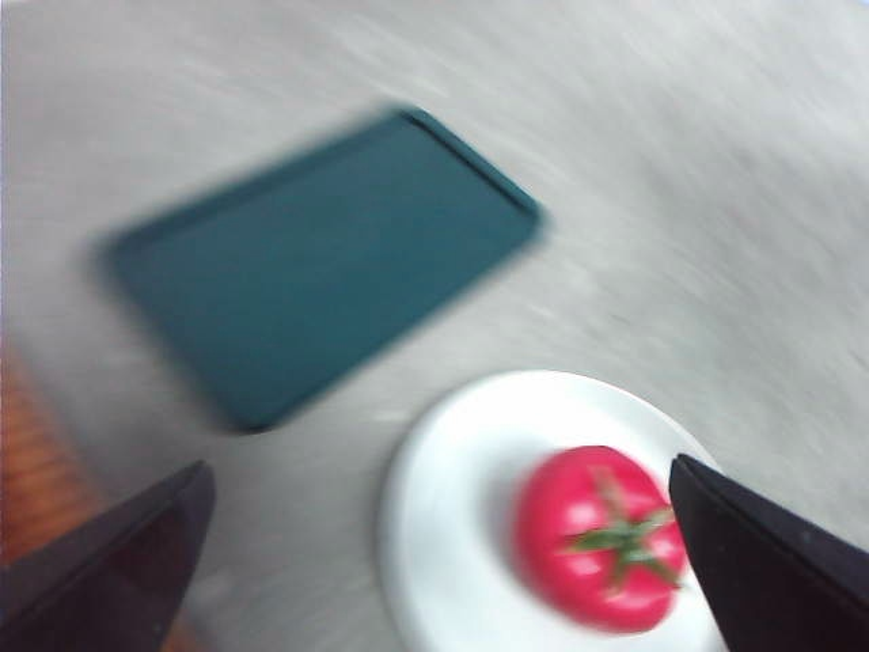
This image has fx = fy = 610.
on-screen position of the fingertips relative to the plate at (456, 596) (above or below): above
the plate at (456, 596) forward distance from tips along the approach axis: 12.5 centimetres
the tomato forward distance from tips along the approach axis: 10.7 centimetres
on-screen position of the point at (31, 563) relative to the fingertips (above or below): below
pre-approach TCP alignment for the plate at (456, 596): 0.5 centimetres to the right, 15.2 centimetres down
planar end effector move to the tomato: 6.4 centimetres to the right, 10.6 centimetres down
